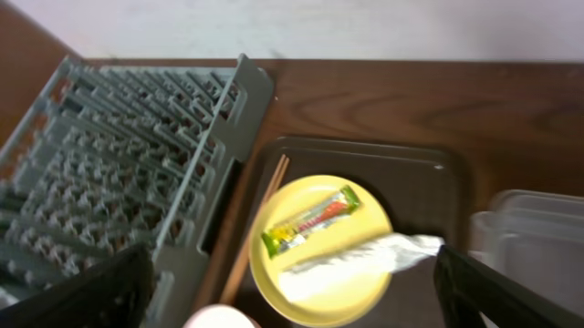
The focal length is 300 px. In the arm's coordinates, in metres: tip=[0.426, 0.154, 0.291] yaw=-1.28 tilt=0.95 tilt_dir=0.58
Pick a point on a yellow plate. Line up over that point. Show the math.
Yellow plate: at (335, 308)
Going straight down, the gripper lands at: (383, 299)
Gap right in the image ≈ -0.056 m
Gap up in the image ≈ -0.009 m
Image right, in the arm's axes = (cos(yaw), sin(yaw)) = (cos(-1.28), sin(-1.28)) = (0.287, -0.958)
Image up, in the arm's axes = (-sin(yaw), cos(yaw)) = (0.958, 0.287)
Move = gap right × image right + gap up × image up = -0.056 × (0.287, -0.958) + (-0.009) × (0.958, 0.287) = (-0.025, 0.051) m
Target = tip + move = (0.426, 0.154) + (-0.025, 0.051) = (0.401, 0.205) m
Distance to move = √((-0.025)² + 0.051²) = 0.057 m
Lined up to begin with (within 0.02 m)? 0.057 ≥ 0.02, so no
